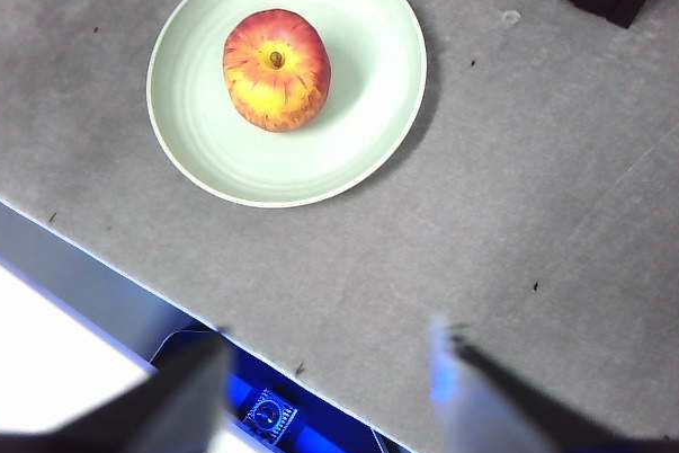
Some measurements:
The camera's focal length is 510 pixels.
Operator: Say which of the green plate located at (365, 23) and the apple is closer to the gripper's fingertips.
Robot: Of the green plate and the apple, the manipulator's fingertips sit nearer to the apple.
